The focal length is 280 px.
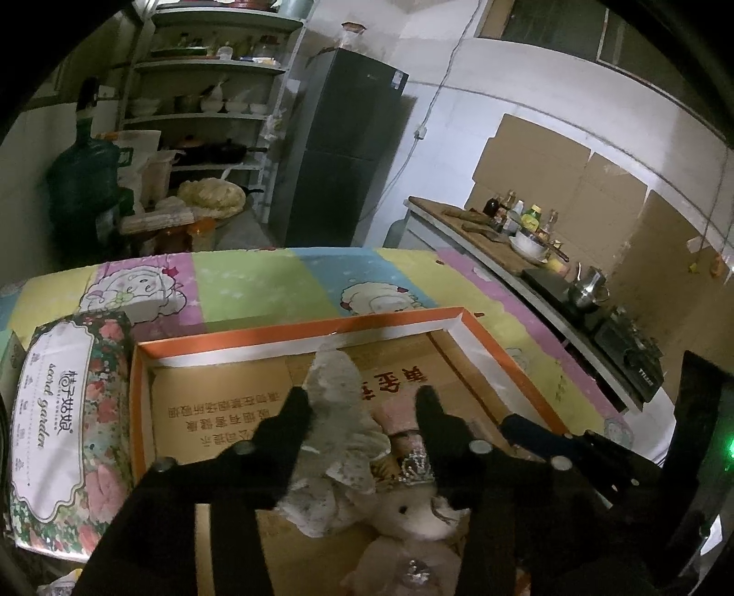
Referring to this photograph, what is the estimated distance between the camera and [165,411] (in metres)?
0.14

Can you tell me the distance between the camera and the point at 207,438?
13.9 cm

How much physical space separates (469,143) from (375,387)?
172.9 centimetres

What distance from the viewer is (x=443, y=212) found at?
1.06 meters

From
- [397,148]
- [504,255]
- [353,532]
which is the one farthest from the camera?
[397,148]

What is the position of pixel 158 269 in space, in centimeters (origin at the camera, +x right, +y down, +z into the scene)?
(-21.9, -5.4, 23.8)

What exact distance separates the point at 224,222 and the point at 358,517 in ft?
3.62

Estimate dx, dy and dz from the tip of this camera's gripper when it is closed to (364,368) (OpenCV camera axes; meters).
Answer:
(0.000, 0.004, 0.092)

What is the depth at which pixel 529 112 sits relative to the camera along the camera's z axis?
3.293 feet

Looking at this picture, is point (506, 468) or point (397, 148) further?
point (397, 148)

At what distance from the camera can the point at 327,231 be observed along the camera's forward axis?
2.04 metres

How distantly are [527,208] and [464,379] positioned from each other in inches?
53.03

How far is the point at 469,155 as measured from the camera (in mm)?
1393

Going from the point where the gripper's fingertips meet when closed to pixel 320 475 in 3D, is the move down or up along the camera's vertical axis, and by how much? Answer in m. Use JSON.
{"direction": "down", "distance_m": 0.035}

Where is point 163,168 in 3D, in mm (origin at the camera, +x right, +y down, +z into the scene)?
(-861, -651, 846)

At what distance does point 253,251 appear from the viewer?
315mm

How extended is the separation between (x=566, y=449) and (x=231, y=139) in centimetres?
216.2

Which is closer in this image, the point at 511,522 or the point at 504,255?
the point at 511,522

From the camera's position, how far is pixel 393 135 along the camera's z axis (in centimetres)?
178.0

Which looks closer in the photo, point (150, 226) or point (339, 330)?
point (339, 330)

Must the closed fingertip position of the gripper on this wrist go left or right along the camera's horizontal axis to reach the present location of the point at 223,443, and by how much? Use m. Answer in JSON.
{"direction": "left", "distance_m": 0.084}

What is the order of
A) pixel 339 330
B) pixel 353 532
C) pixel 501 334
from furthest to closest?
pixel 501 334 > pixel 339 330 > pixel 353 532

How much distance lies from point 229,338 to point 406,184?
1984mm

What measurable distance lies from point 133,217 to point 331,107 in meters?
1.31

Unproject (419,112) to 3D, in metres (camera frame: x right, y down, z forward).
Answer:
(0.391, -1.481, 1.580)

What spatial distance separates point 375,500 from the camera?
4.76 inches

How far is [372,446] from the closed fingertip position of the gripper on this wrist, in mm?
30
